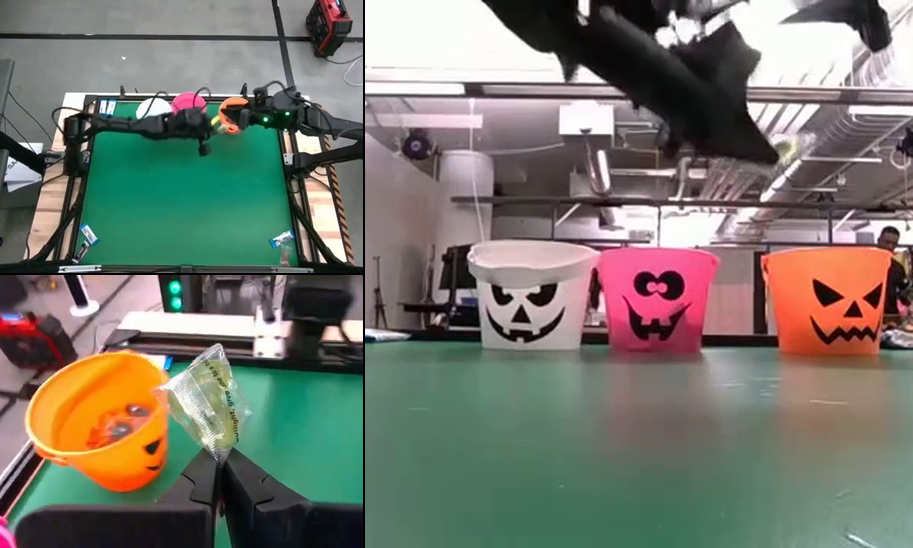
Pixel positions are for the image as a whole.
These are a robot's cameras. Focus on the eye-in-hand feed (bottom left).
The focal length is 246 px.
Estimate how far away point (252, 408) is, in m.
0.373
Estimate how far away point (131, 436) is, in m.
0.215
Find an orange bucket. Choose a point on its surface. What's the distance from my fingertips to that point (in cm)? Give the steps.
Where the fingertips would meet: pixel (219, 456), depth ≈ 11.0 cm
Orange bucket: pixel (94, 426), depth ≈ 31.3 cm
Forward = object depth - fingertip depth = 31.3 - 11.0 = 20.3 cm
Right of the fingertips ≈ -14.2 cm
Down from the fingertips ≈ -0.2 cm
Total distance = √(forward² + right² + down²) = √(20.3² + (-14.2)² + (-0.2)²) = 24.8 cm
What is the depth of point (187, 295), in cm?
140.8
